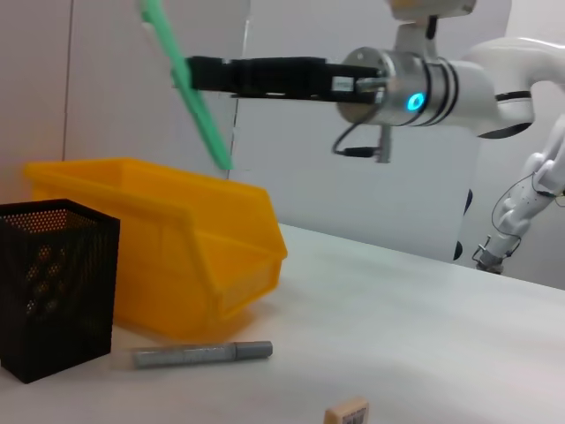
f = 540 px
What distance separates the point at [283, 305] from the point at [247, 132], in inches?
About 17.4 in apart.

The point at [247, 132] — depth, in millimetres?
939 mm, roughly.

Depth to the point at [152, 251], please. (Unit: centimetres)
It's 45.1 cm away.

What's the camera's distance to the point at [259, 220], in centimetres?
Approximately 54.4 cm.

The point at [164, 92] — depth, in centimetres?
The depth is 72.0 cm.

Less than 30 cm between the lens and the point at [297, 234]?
No.

